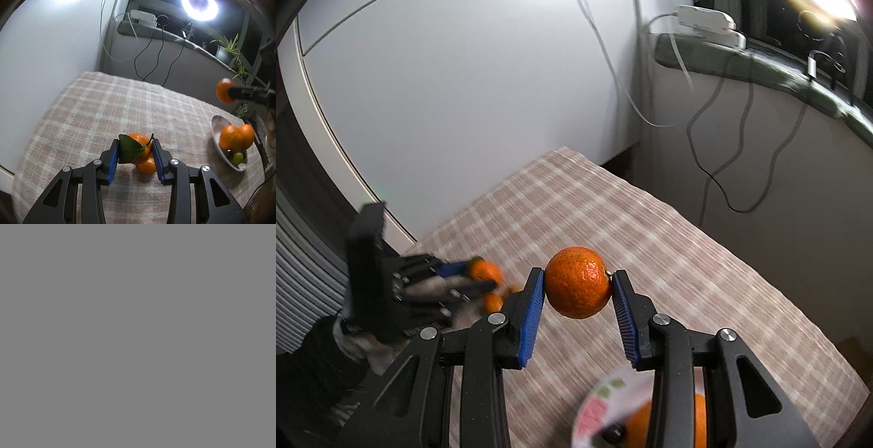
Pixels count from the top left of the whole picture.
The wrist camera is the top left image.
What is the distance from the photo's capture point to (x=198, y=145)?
19.4cm

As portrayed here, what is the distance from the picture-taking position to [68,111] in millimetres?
173

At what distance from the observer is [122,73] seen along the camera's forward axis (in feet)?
1.857

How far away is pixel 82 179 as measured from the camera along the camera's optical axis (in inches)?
2.35

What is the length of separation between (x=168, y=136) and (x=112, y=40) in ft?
1.740

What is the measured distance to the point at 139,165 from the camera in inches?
5.03

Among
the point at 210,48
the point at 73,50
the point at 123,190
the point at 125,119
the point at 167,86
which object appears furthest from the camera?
the point at 210,48

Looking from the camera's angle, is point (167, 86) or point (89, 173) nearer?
point (89, 173)

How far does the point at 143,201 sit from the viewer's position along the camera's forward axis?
0.101 meters

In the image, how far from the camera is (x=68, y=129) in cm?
14.8

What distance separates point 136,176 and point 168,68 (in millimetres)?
557

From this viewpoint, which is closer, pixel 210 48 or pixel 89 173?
pixel 89 173

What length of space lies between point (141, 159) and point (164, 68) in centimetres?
54.1

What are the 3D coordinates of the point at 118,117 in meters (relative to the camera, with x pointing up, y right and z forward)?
(-0.010, -0.037, 0.197)

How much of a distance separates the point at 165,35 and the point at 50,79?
1.708 feet

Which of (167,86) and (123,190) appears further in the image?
(167,86)

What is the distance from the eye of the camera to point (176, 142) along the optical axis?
7.36 inches

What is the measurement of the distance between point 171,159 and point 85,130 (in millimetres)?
137

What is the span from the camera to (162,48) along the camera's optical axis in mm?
463

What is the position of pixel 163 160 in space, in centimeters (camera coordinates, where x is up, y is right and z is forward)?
(-4.1, 2.1, 8.1)

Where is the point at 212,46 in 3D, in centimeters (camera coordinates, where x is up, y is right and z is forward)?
(83.9, 95.2, 91.4)

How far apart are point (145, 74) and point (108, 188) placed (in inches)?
21.93

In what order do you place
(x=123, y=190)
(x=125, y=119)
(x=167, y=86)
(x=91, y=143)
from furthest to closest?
1. (x=167, y=86)
2. (x=125, y=119)
3. (x=91, y=143)
4. (x=123, y=190)
